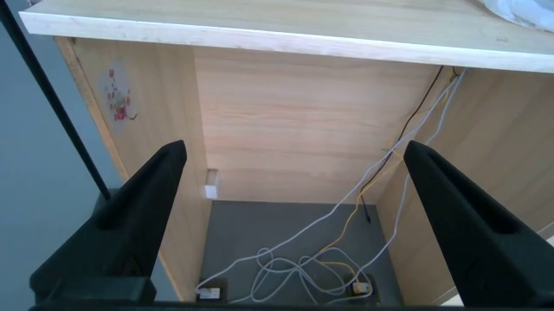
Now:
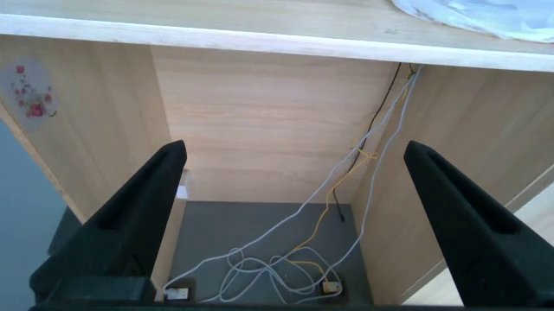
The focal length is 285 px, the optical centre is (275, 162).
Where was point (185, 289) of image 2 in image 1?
[217, 289]
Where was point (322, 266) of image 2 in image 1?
[352, 267]
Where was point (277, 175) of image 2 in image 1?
[306, 176]
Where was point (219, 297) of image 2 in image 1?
[251, 297]
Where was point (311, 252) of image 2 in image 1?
[339, 253]
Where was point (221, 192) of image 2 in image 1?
[248, 192]
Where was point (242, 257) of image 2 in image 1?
[272, 258]
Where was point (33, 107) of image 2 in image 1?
[118, 110]
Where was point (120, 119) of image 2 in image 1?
[173, 121]
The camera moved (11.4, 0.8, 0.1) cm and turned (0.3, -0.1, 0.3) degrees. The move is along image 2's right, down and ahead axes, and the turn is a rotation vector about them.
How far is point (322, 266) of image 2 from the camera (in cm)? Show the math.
In image 1: (352, 267)
Lens distortion: small
With the camera's turn undone = (352, 267) rotated by (-0.3, 0.1, -0.3) degrees = (353, 268)
Shift in x = 353 - 322 = 31 px
Pixels from centre = 353 - 275 = 78 px
Depth = (focal length * move right - pixels from centre * move ahead) / shift = (285 * 11.4 - 78 * 0.1) / 31 = (3249 - 7.8) / 31 = 3241.2 / 31 = 104.6 cm
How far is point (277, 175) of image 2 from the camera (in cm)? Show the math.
In image 1: (306, 176)
Lens distortion: small
With the camera's turn undone = (306, 176) rotated by (-0.3, 0.1, -0.3) degrees = (307, 177)
Shift in x = 307 - 277 = 30 px
Pixels from centre = 307 - 275 = 32 px
Depth = (focal length * move right - pixels from centre * move ahead) / shift = (285 * 11.4 - 32 * 0.1) / 30 = (3249 - 3.2) / 30 = 3245.8 / 30 = 108.2 cm
